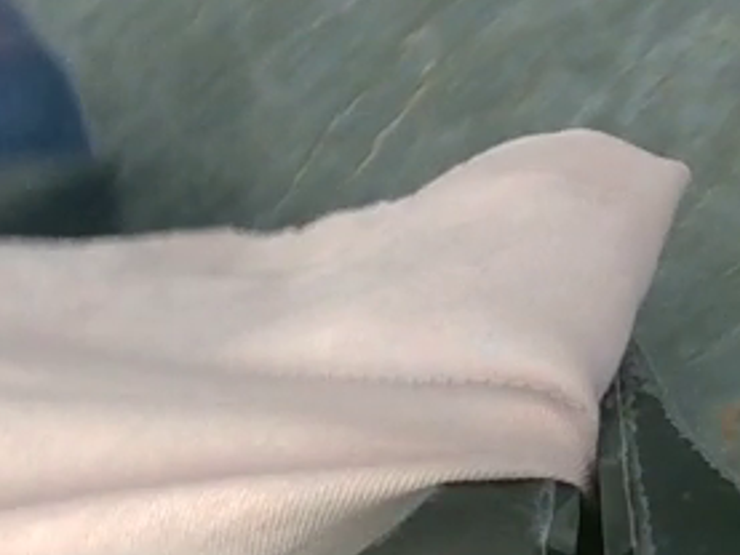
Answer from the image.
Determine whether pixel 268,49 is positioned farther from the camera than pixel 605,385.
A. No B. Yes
B. Yes
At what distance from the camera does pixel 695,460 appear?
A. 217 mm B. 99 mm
B. 99 mm
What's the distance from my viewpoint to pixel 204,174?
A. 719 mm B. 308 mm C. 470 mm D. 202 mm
C. 470 mm
